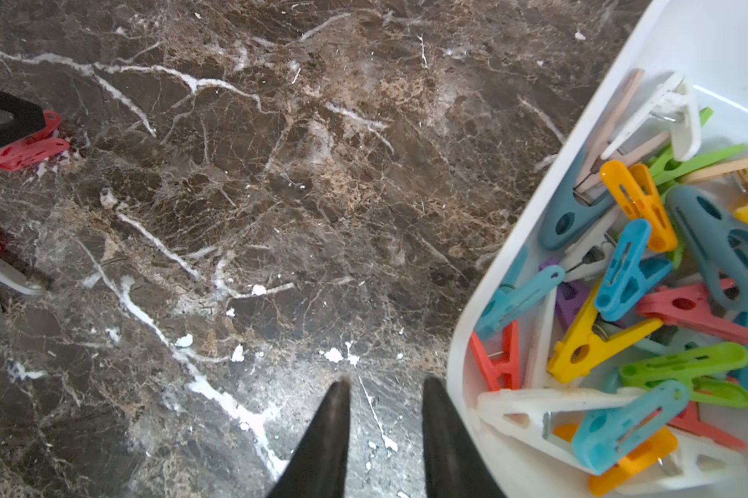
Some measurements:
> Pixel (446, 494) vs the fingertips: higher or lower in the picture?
Lower.
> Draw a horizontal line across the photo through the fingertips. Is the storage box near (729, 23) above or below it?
Above.
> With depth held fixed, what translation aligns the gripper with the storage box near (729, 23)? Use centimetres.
Right 17.1 cm, then up 10.3 cm.
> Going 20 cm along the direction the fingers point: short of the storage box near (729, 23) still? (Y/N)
N.
